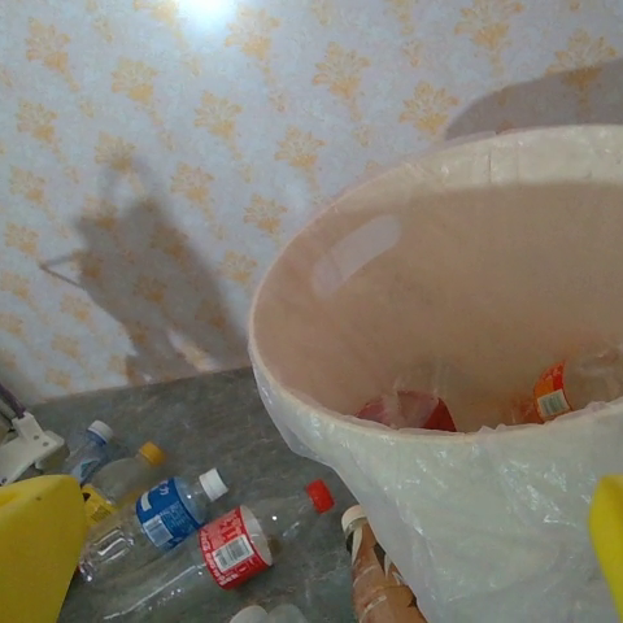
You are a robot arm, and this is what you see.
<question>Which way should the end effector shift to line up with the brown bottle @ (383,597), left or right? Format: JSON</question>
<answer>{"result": "right"}</answer>
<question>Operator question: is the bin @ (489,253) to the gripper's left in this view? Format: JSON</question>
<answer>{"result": false}</answer>
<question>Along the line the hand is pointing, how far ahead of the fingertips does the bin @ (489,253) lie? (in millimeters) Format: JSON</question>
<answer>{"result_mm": 303}</answer>
